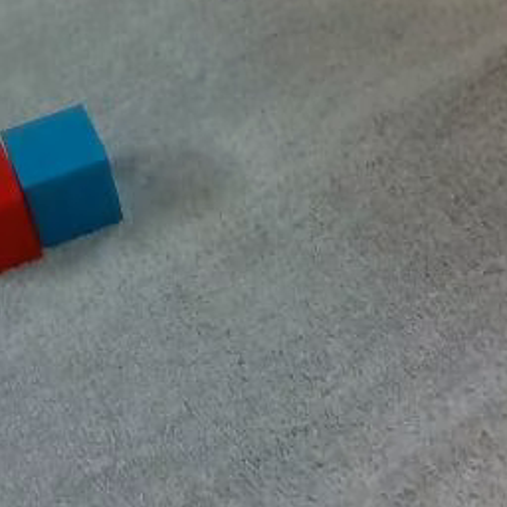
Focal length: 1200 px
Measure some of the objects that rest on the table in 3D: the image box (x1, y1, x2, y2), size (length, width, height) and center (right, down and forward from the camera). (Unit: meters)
- blue cube: [2, 105, 123, 246], [0.039, 0.039, 0.042], [-0.084, -0.031, 0.533] m

